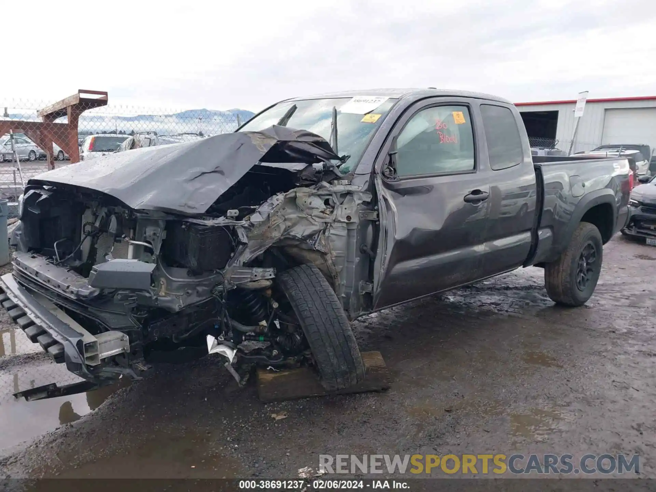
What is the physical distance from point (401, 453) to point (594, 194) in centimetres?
350

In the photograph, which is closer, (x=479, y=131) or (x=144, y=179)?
(x=144, y=179)

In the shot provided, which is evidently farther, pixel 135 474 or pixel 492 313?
pixel 492 313

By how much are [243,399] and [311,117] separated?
2201mm

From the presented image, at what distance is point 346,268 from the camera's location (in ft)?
10.9

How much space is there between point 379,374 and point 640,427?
1.62m

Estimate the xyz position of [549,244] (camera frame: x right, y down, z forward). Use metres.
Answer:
(2.05, -0.02, 4.71)

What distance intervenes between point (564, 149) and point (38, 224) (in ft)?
77.6

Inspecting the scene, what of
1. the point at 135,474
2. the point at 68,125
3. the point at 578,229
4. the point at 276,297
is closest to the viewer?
the point at 135,474

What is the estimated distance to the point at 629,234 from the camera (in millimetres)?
9023

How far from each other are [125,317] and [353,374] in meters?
1.38

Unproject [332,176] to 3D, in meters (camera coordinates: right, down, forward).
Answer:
(0.03, -0.44, 3.24)

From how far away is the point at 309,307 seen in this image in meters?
3.06

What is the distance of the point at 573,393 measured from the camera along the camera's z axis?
3.52 m

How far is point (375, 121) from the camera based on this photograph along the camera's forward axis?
3576 mm

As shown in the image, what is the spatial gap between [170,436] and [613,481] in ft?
7.94

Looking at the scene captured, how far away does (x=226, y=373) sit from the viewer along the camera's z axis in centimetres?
372

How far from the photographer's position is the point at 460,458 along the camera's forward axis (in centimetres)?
281

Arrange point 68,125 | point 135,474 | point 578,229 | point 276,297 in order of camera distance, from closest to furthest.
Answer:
1. point 135,474
2. point 276,297
3. point 578,229
4. point 68,125

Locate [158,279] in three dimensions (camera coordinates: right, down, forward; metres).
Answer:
(-0.90, 0.18, 2.71)

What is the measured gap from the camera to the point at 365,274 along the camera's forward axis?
339 cm

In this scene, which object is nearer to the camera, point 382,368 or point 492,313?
point 382,368

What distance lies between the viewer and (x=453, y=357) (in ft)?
13.4
